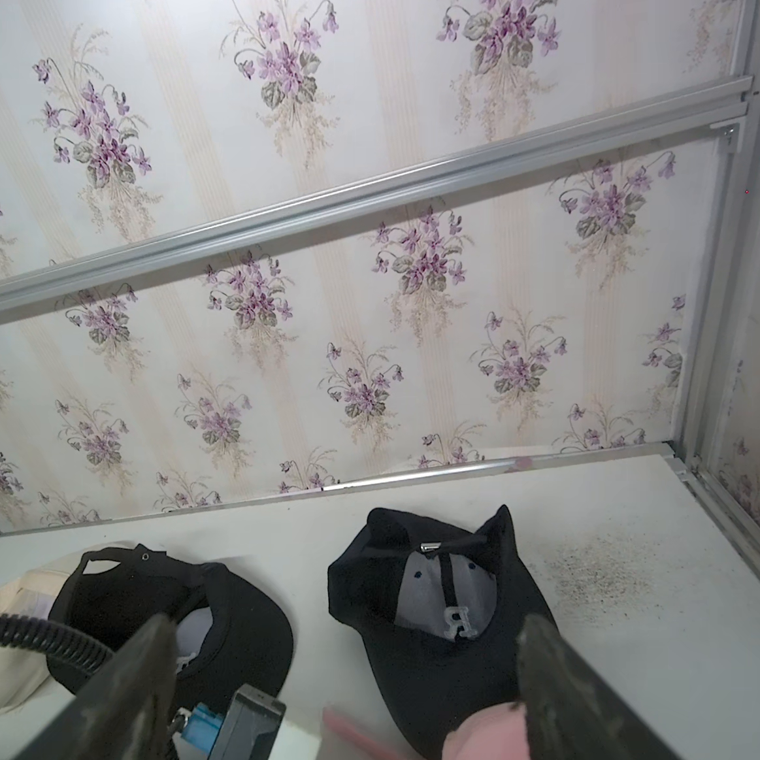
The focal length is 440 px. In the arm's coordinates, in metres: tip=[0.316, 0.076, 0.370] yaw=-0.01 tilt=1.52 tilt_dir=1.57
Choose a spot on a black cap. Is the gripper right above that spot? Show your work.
Black cap: pixel (445, 676)
Going straight down, the gripper lands: below the image
Offset right in the image ≈ 0.015 m
Offset up in the image ≈ 0.176 m
Image right, in the arm's axes = (cos(yaw), sin(yaw)) = (cos(-0.01), sin(-0.01)) = (1.000, -0.010)
Image up, in the arm's axes = (-sin(yaw), cos(yaw)) = (0.010, 1.000)
Move = offset right × image right + offset up × image up = 0.015 × (1.000, -0.010) + 0.176 × (0.010, 1.000) = (0.017, 0.176) m
Target = tip + move = (0.316, 0.076) + (0.017, 0.176) = (0.333, 0.252) m
Length of the move = √(0.017² + 0.176²) = 0.177 m
Lined up (within 0.02 m)? 0.177 ≥ 0.02, so no
